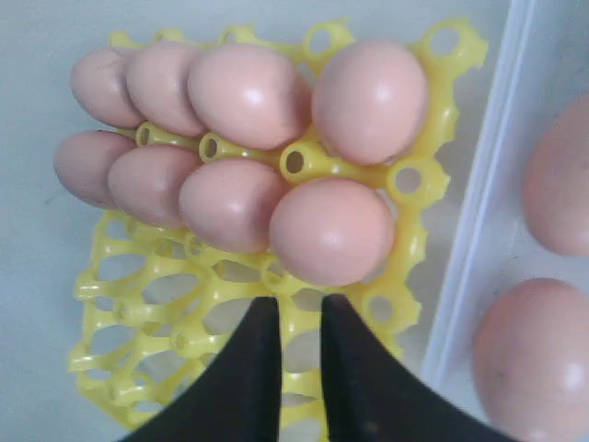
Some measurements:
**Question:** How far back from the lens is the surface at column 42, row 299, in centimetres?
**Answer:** Its depth is about 39.5 centimetres.

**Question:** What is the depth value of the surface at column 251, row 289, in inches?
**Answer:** The camera is 9.3 inches from the surface at column 251, row 289.

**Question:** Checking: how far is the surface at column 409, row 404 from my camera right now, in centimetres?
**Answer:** The depth is 6.9 centimetres.

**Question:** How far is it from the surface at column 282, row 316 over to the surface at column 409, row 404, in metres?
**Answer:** About 0.139 metres, straight-line.

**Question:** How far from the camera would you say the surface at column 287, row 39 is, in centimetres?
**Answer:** Somewhere near 24.2 centimetres.

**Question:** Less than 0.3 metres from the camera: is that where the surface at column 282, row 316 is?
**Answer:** yes

